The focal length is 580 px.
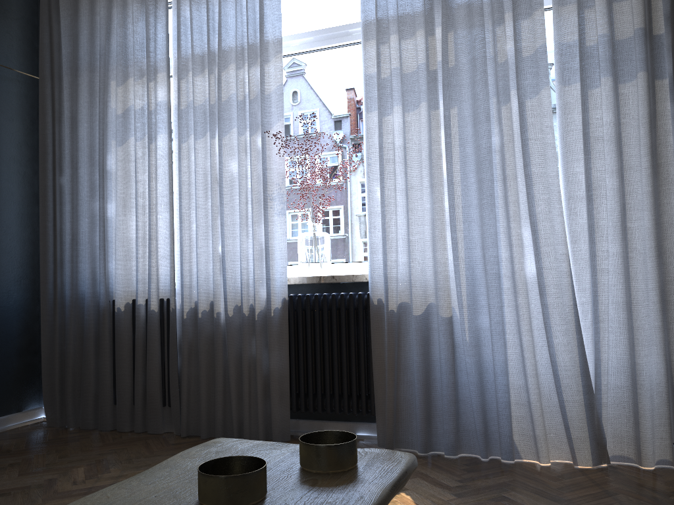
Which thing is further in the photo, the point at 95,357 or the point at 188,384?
the point at 95,357

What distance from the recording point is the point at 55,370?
11.3ft

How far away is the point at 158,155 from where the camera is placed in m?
3.29

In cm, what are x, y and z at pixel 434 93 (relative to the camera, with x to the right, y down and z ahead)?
(45, -78, 270)

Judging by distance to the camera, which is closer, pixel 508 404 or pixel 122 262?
pixel 508 404

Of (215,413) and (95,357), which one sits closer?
(215,413)

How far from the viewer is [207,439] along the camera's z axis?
3.05 meters

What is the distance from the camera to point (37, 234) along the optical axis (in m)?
3.72

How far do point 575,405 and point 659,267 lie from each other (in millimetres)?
664

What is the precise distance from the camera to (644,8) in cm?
246

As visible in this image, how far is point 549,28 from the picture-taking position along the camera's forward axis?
2.95m

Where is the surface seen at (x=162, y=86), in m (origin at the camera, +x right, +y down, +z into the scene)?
(-0.99, -0.99, 3.31)

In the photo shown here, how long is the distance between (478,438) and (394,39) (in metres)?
1.91

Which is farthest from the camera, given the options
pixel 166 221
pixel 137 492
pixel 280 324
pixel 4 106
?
pixel 4 106

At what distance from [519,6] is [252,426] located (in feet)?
7.76

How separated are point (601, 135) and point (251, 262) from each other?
174 cm

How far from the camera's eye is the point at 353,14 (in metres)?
3.31

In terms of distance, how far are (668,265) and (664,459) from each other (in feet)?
2.60

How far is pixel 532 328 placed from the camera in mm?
2534

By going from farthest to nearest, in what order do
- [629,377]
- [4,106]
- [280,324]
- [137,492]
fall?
[4,106]
[280,324]
[629,377]
[137,492]

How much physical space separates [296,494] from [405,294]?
2.18 metres

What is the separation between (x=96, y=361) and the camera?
11.1ft

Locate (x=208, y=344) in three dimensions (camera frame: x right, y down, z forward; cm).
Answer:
(-68, 44, 309)
